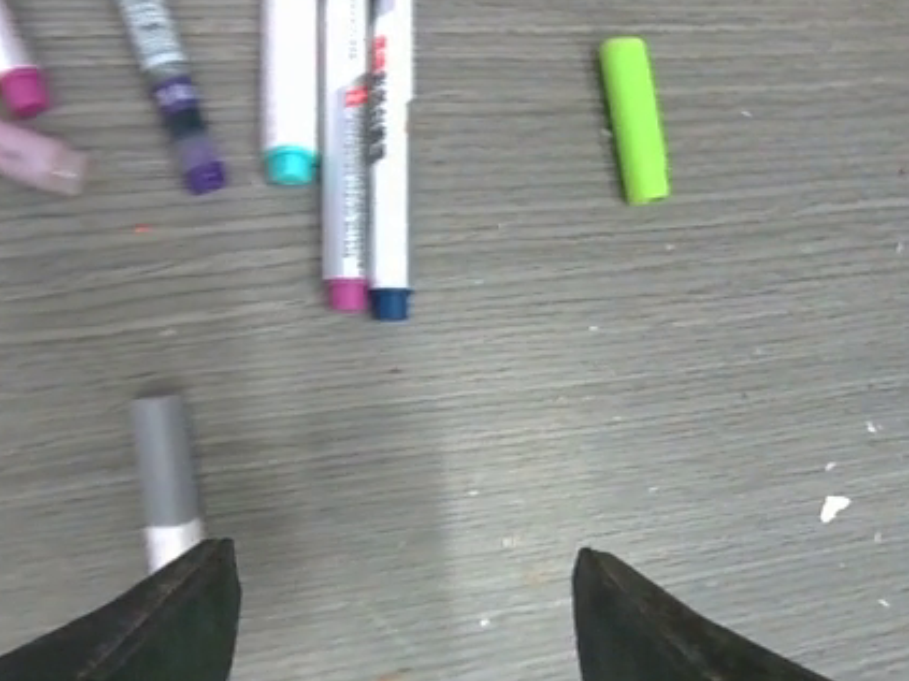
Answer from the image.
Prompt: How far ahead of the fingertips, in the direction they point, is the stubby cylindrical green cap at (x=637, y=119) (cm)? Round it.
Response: About 13 centimetres.

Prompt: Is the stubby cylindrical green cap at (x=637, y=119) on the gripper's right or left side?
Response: Right.

